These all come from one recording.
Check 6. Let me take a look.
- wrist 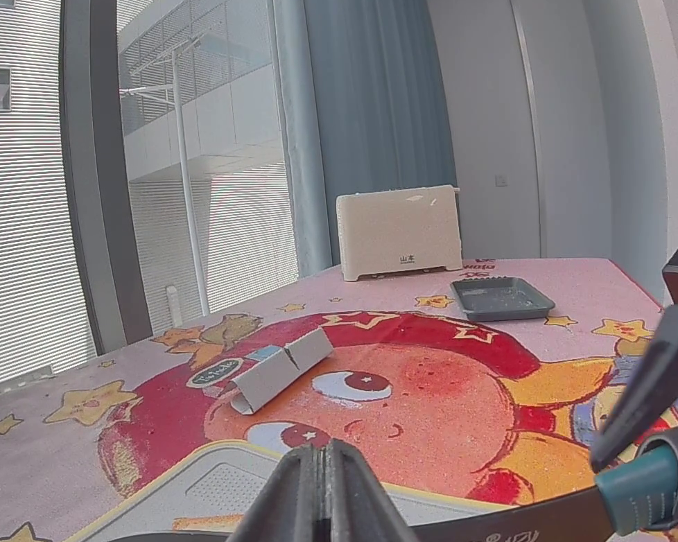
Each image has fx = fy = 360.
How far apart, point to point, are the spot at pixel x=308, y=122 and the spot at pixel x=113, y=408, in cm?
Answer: 92.2 cm
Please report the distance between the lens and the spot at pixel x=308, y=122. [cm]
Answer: 98.9 cm
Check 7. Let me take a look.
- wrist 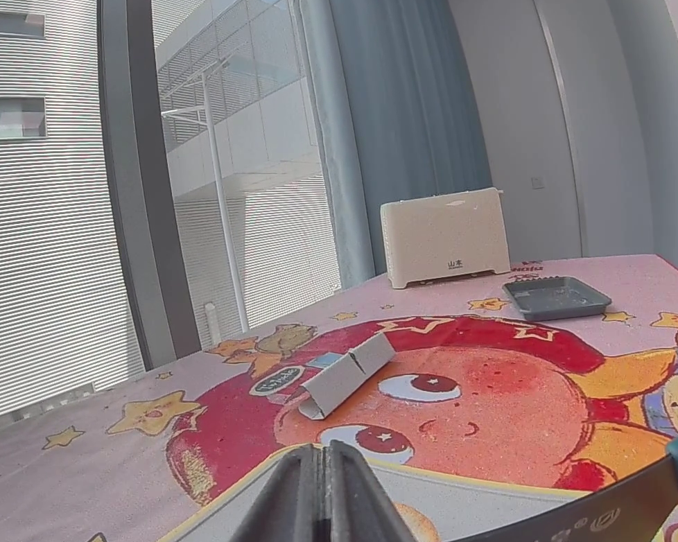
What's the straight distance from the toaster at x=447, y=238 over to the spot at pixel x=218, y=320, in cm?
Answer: 60.7 cm
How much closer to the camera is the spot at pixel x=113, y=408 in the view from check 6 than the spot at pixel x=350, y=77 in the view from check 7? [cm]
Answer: 80.7 cm
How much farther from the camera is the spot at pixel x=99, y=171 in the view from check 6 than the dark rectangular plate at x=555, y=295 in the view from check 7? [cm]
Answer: 13.7 cm
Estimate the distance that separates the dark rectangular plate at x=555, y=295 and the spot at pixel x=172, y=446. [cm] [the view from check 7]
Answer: 46.7 cm
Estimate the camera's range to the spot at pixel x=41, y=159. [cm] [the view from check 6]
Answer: 59.1 cm
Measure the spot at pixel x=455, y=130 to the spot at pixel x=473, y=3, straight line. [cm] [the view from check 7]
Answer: 134.2 cm
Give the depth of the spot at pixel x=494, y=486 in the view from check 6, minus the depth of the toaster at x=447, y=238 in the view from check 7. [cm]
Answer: -49.6 cm
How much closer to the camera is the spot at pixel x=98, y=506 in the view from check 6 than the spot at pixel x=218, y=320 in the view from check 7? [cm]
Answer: 76.3 cm
